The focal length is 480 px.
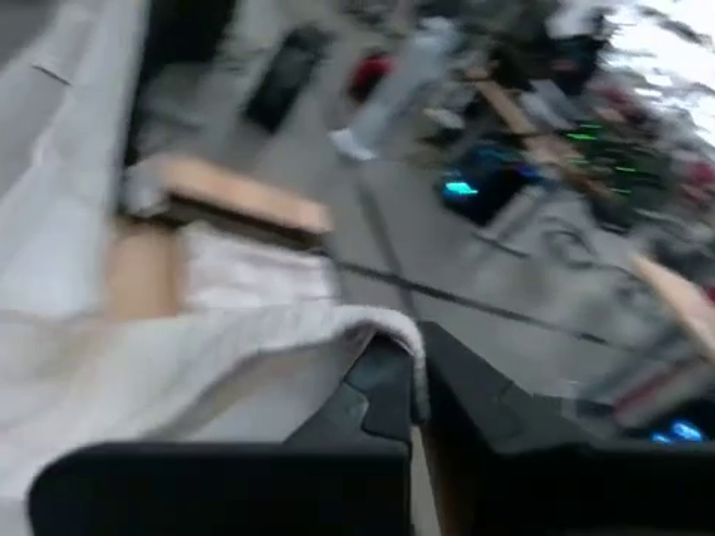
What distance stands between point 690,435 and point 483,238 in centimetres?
169.9

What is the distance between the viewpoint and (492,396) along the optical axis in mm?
70

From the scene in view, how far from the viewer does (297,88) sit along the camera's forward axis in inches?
99.48

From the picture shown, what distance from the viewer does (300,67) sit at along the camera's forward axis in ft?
8.09

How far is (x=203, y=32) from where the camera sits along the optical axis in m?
2.62

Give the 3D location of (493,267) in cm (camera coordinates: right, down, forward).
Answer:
(91.4, -0.5, 322.8)

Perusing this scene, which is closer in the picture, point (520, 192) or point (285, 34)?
point (285, 34)

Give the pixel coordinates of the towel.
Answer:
(115, 358)

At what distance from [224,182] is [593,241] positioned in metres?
3.97

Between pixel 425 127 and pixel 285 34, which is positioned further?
pixel 425 127

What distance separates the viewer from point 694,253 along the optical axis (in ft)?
12.83

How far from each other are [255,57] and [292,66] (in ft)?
2.98

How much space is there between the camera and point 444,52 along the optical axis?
2848mm

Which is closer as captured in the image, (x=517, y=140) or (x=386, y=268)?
(x=386, y=268)

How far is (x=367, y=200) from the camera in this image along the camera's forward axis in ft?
9.32

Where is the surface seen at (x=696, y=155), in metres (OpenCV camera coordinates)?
(2.609, -0.865, 3.652)

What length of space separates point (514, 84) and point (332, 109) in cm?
131.8

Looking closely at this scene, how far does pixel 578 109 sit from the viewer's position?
319.1 centimetres
